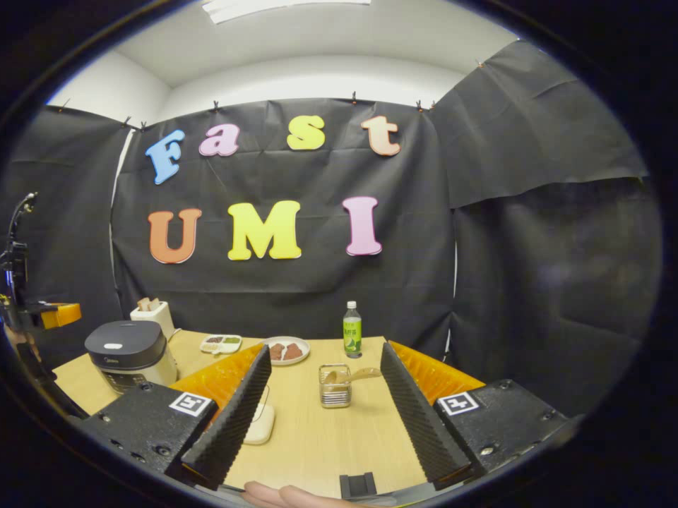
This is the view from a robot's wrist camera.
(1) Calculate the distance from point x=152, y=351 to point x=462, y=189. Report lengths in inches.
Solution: Roughly 51.6 inches
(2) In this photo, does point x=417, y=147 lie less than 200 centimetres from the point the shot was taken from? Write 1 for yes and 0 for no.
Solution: 1
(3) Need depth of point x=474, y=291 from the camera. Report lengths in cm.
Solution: Roughly 87.6 centimetres
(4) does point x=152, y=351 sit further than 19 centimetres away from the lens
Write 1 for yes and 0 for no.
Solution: 1
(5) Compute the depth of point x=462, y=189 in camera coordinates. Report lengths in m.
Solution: Roughly 0.925 metres
